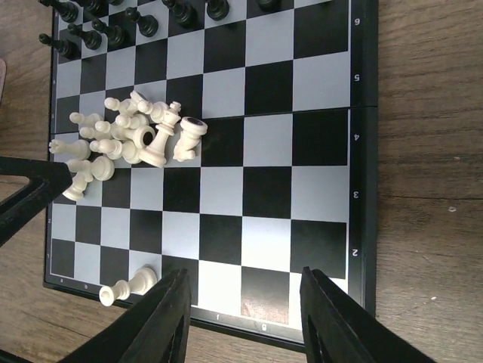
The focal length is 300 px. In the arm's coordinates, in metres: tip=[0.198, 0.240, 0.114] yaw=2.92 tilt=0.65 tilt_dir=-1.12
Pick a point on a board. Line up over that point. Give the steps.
Board: pixel (274, 198)
Spot straight below the gripper: (306, 248)
Error right in the picture: about -0.020 m
Error up in the picture: about 0.029 m
Picture right, in the arm's axes = (cos(yaw), sin(yaw)) = (cos(2.92), sin(2.92)) = (-0.976, 0.220)
Picture up, in the arm's axes = (-sin(yaw), cos(yaw)) = (-0.220, -0.976)
Move = error right * picture right + error up * picture up = -0.020 * (-0.976, 0.220) + 0.029 * (-0.220, -0.976) = (0.013, -0.033) m
Goal = tip + move = (0.198, 0.240) + (0.013, -0.033) = (0.211, 0.207) m
Distance to move = sqrt(0.013^2 + (-0.033)^2) = 0.035 m
Already lined up (within 0.02 m)? 0.035 >= 0.02, so no
